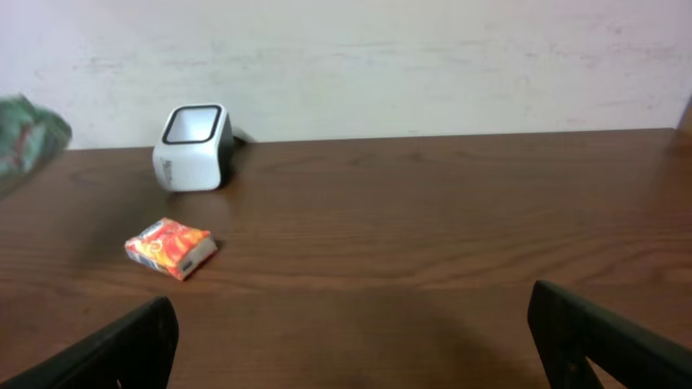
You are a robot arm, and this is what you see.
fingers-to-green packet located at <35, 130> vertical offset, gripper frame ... Up by 0.4 centimetres
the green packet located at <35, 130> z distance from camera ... 26.9 centimetres
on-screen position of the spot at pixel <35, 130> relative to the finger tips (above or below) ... Above
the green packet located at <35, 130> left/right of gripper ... Left
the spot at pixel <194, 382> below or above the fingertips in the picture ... Below
